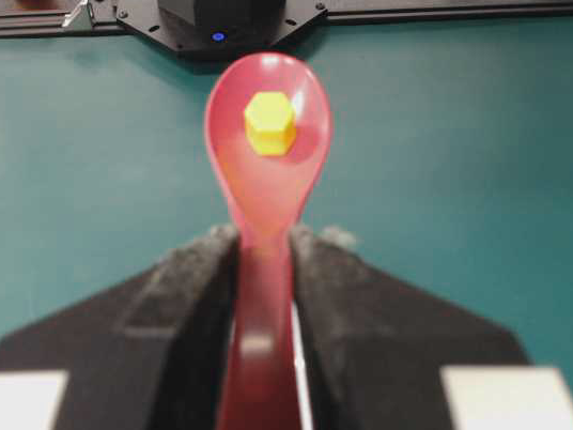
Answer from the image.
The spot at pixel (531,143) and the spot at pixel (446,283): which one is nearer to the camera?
the spot at pixel (446,283)
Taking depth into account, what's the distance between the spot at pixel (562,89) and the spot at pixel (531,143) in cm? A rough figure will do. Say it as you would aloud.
eight centimetres
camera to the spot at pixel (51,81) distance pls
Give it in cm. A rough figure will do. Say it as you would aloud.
sixty-two centimetres
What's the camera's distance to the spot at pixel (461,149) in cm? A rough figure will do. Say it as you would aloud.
fifty-six centimetres
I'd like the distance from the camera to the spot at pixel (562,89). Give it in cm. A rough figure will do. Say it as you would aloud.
sixty-one centimetres
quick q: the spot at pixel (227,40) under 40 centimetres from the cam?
no
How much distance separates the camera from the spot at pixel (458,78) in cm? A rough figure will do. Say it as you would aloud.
sixty-two centimetres
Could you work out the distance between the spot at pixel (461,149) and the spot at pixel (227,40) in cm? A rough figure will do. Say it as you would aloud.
twenty-three centimetres
